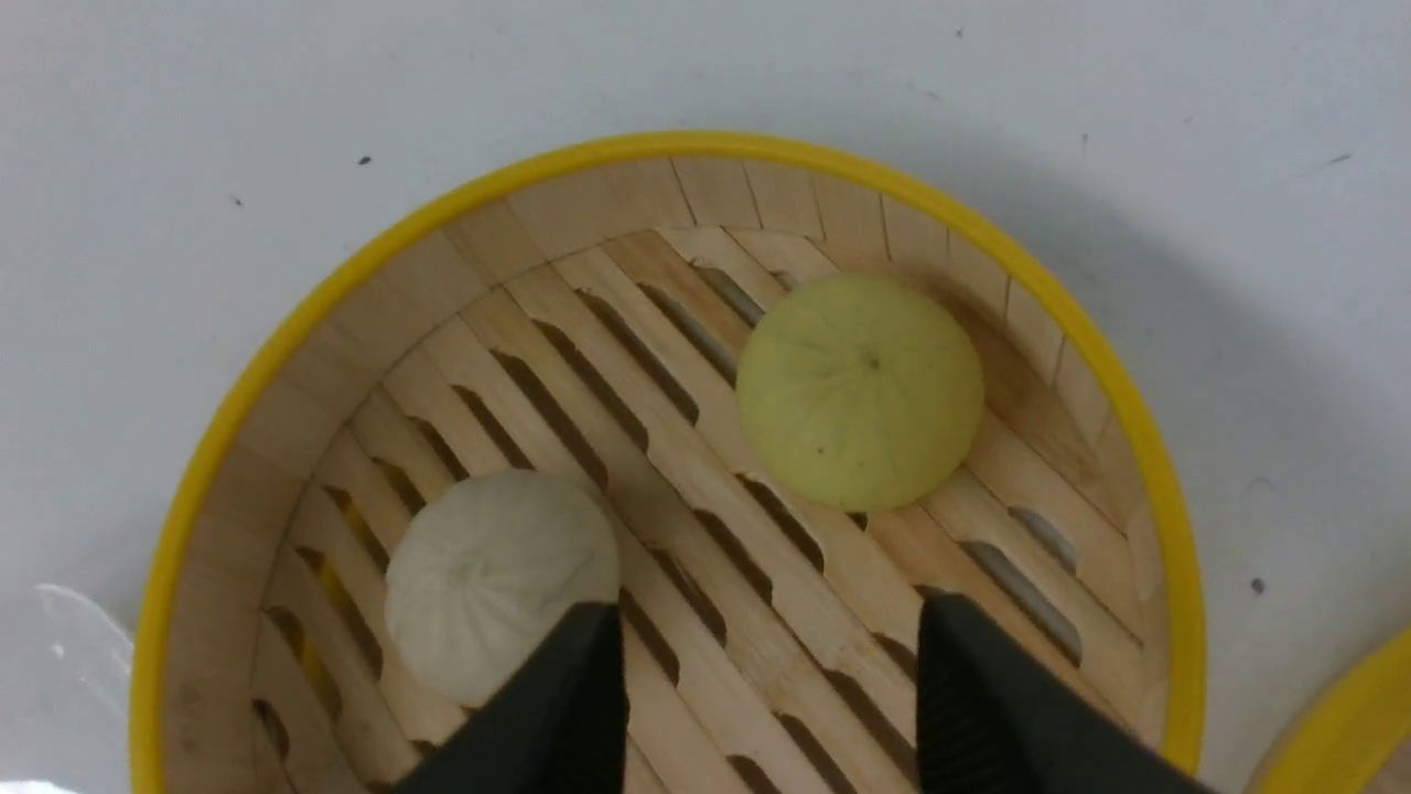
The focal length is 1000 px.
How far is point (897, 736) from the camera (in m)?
0.225
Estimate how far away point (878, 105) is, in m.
0.323
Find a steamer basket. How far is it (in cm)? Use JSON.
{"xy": [521, 338], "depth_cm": 28.5}
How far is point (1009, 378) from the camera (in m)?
0.243
